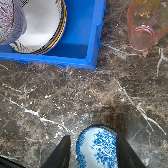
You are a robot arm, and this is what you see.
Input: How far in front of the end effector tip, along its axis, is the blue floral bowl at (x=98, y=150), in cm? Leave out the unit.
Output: 8.3
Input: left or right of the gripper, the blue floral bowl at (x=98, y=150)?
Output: right
